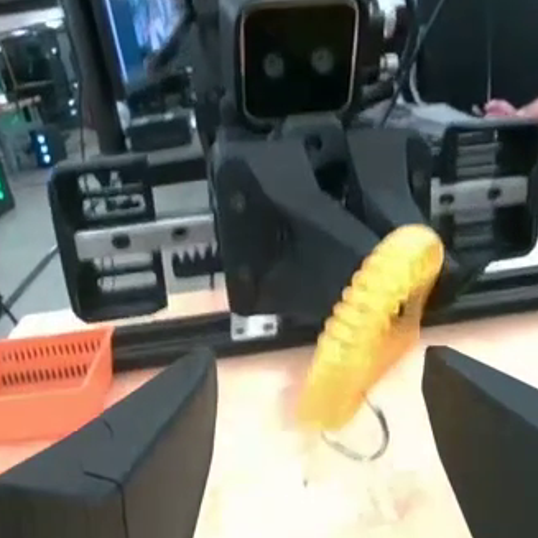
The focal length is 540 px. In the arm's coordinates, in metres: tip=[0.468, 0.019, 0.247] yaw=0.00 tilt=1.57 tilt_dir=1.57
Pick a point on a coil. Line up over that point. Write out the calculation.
Coil: pixel (369, 341)
Where the gripper would land: (316, 372)
Offset right in the picture ≈ 0.012 m
Offset up in the picture ≈ 0.000 m
Picture right, in the arm's axes = (cos(yaw), sin(yaw)) = (cos(0.00), sin(0.00)) = (1.000, 0.000)
Picture up, in the arm's axes = (-sin(yaw), cos(yaw)) = (0.000, 1.000)
Move = offset right · picture right + offset up · picture up = 0.012 · (1.000, 0.000) + 0.000 · (0.000, 1.000) = (0.012, 0.000) m
Goal = tip + move = (0.468, 0.019) + (0.012, 0.000) = (0.480, 0.019) m
Distance to move = √(0.012² + 0.000²) = 0.012 m
Lined up before moving (within 0.02 m)? 0.012 < 0.02, so yes
